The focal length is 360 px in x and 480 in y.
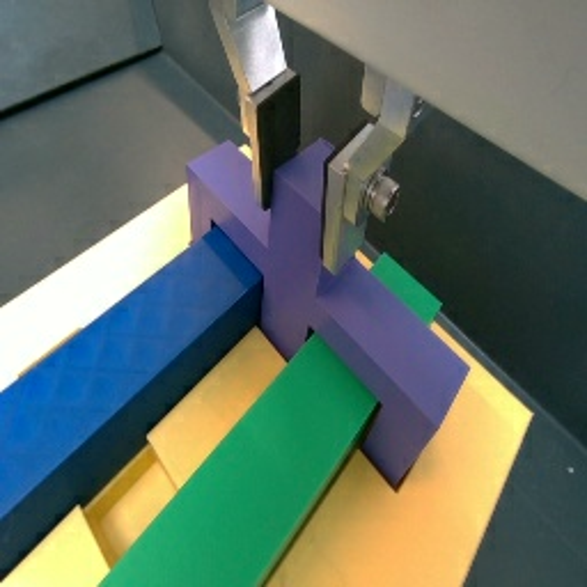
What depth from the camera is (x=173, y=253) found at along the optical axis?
0.720ft

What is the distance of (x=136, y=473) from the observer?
0.176m

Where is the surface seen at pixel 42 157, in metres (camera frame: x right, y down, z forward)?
(-0.225, -0.094, 0.326)

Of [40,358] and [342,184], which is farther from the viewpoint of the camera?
[40,358]

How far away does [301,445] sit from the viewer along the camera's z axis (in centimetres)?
14.4

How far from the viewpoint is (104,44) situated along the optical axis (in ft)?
1.290

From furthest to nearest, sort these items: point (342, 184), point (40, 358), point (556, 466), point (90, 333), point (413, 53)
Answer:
point (556, 466)
point (40, 358)
point (90, 333)
point (342, 184)
point (413, 53)

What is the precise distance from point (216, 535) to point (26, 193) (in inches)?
11.62

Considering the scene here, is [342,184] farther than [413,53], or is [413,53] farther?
[342,184]

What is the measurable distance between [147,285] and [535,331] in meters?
0.250

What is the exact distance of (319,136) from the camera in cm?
32.2

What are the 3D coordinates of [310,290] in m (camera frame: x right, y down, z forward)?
(0.010, -0.001, 0.157)

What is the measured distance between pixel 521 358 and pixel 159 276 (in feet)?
0.813

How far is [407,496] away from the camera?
165 mm

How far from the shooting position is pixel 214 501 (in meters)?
0.131

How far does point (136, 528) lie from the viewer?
0.559 ft

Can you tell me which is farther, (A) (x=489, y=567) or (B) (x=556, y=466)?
(B) (x=556, y=466)

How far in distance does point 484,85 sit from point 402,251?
0.244 m

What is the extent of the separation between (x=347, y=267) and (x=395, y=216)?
0.144 meters

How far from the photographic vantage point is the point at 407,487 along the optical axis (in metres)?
0.167

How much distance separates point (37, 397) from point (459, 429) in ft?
0.639

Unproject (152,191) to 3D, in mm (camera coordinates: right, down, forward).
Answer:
(-121, -69, 320)

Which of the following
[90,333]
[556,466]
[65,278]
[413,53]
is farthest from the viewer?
[556,466]
